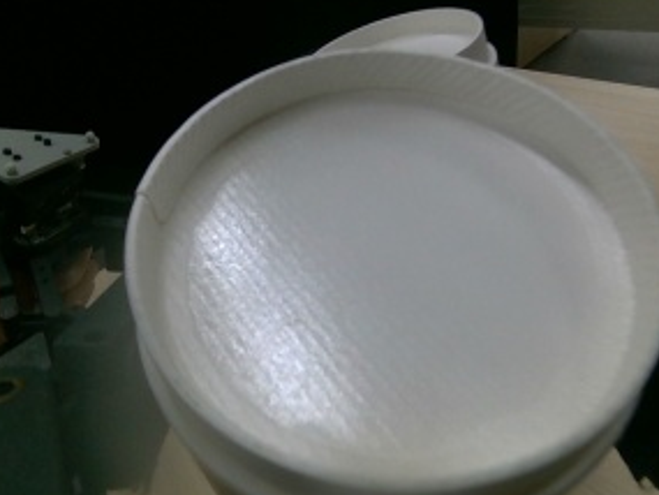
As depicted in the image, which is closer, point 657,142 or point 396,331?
point 396,331

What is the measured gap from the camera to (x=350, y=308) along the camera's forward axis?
0.07 meters

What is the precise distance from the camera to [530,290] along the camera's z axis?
2.93 inches

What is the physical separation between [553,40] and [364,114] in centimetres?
253.7

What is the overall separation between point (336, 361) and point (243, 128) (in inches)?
1.92

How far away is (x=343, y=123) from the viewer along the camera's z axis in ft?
0.31

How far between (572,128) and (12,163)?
29.1cm

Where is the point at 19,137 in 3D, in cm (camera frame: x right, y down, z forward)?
(-18.1, -6.4, 29.1)

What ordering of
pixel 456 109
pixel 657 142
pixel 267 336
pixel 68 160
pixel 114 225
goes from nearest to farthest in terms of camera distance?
1. pixel 267 336
2. pixel 456 109
3. pixel 68 160
4. pixel 114 225
5. pixel 657 142

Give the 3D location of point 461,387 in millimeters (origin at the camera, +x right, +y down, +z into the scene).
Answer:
(18, 19, 67)

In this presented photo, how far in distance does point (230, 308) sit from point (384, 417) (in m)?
0.03

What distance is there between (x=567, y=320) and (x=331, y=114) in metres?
0.06

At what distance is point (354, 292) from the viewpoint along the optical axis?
7.5 centimetres

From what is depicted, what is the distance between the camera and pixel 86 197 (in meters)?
0.34

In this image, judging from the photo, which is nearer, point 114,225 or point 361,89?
point 361,89

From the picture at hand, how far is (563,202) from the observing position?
8.3 cm

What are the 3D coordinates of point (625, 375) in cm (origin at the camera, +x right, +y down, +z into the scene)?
(3.8, 1.6, 6.3)

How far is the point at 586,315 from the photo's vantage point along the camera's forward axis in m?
0.07

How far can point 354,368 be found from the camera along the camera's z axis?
0.225 ft

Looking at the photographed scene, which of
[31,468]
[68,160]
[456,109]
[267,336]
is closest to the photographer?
[31,468]

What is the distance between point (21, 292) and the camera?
0.29m

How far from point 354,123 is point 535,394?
5.6cm

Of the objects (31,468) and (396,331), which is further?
(396,331)
